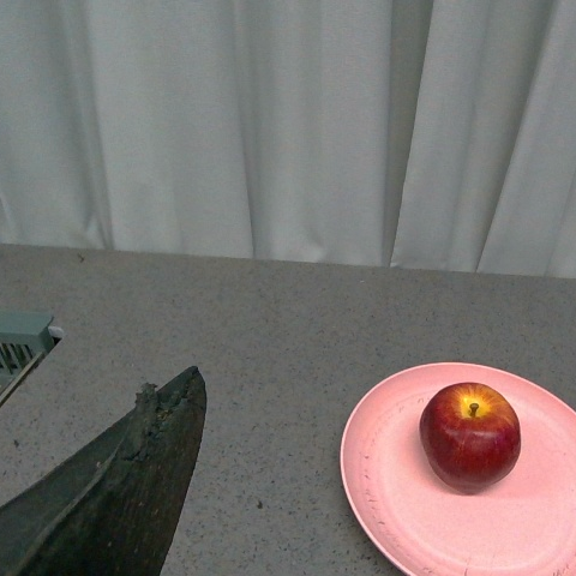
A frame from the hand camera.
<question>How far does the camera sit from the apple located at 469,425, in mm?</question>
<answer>Close to 357 mm.</answer>
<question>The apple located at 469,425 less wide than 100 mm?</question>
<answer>Yes</answer>
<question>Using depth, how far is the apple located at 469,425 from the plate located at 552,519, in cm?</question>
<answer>Straight line: 10.5 cm.</answer>
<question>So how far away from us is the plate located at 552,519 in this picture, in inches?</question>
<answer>Close to 14.7 in.</answer>
